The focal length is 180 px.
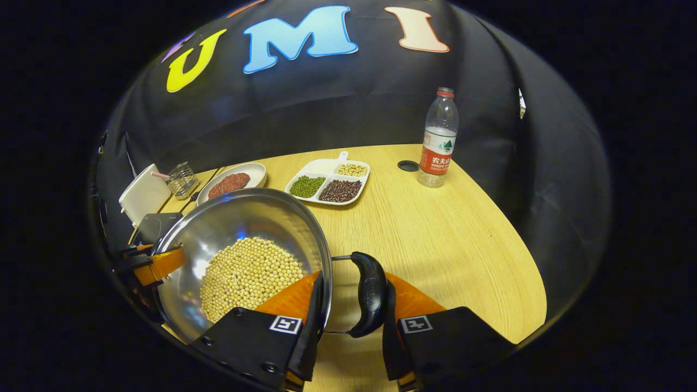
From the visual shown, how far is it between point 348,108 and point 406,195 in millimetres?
350

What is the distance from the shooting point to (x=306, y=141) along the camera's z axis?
53.1 cm

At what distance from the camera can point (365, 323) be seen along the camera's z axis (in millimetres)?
85

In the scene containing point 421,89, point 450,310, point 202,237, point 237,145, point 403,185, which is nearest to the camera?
point 450,310

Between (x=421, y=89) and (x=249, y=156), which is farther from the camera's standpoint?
(x=249, y=156)

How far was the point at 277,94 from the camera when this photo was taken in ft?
1.353

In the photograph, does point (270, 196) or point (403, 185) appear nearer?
point (270, 196)

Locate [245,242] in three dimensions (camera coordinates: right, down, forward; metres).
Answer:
(-0.163, 0.074, 0.232)

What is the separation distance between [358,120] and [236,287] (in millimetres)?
550

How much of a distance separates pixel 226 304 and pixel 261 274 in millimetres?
76

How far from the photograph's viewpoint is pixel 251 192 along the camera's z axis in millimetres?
222

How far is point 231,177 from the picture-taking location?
1.281 ft

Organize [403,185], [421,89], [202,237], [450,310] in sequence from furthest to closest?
[421,89] → [403,185] → [202,237] → [450,310]

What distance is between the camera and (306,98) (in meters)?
0.433

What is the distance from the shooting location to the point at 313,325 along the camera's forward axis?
69 mm

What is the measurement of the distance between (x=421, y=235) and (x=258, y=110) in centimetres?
59.1

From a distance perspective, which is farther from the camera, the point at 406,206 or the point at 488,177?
the point at 488,177

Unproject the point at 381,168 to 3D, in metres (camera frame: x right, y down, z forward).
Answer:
(0.080, -0.089, 0.424)

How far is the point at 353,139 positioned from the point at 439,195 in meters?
0.342

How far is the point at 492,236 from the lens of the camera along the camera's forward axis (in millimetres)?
221

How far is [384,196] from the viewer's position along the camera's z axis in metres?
0.337

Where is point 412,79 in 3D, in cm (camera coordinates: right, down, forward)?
(19.1, -41.8, 39.1)

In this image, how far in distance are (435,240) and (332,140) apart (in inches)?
17.81
